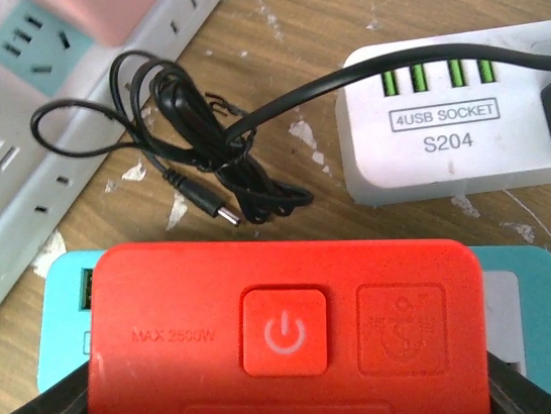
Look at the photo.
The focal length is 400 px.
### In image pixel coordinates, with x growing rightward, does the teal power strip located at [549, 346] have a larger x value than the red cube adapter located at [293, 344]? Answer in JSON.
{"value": "yes"}

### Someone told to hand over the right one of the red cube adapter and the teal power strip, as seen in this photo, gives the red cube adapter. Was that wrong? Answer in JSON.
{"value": "yes"}

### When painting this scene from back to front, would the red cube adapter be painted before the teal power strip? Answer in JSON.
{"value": "no"}

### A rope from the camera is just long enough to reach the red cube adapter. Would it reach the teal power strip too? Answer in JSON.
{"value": "no"}

